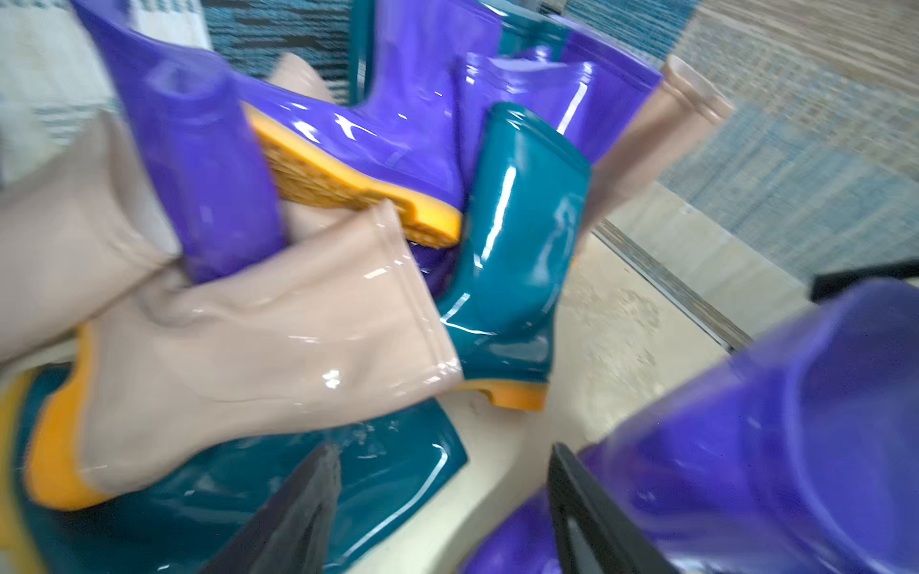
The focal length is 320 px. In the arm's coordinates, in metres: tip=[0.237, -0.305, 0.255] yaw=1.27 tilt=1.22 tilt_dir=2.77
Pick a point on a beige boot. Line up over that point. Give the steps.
Beige boot: pixel (259, 348)
Going straight down, the gripper lands at: (386, 547)
Gap right in the image ≈ -0.116 m
Gap up in the image ≈ 0.102 m
Image right, in the arm's axes = (cos(yaw), sin(yaw)) = (cos(1.27), sin(1.27)) = (0.296, 0.955)
Image up, in the arm's axes = (-sin(yaw), cos(yaw)) = (-0.955, 0.296)
Move = gap right * image right + gap up * image up = -0.116 * (0.296, 0.955) + 0.102 * (-0.955, 0.296) = (-0.132, -0.081) m
Target = tip + move = (0.237, -0.305) + (-0.132, -0.081) = (0.105, -0.386) m
Length of the move = sqrt((-0.132)^2 + (-0.081)^2) = 0.155 m
Lined up already (within 0.02 m)? 0.155 >= 0.02, so no
